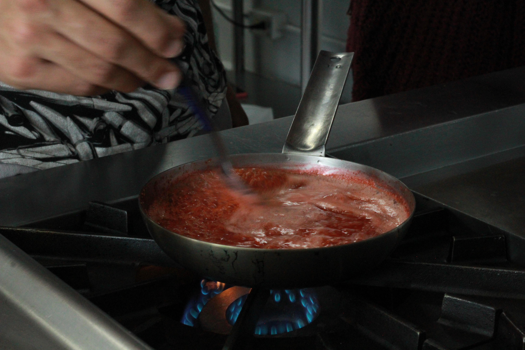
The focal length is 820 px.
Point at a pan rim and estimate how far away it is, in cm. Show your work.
Location: (282, 249)
Edge pixels: (139, 205), (414, 209)
Apparent span = √((414 − 139)² + (209 − 205)²) = 275 px
Actual span ≈ 22.9 cm
Distance from the camera = focal length × actual span / apparent span = 820 × 22.9 / 275 = 68.3 cm
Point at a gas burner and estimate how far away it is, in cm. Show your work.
Location: (232, 300)
Edge pixels: (186, 308), (319, 310)
Apparent span = √((319 − 186)² + (310 − 308)²) = 133 px
Actual span ≈ 12.7 cm
Distance from the camera = focal length × actual span / apparent span = 820 × 12.7 / 133 = 78.3 cm
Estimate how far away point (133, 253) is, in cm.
81.5
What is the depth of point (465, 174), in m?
1.059
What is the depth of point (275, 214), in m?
0.807
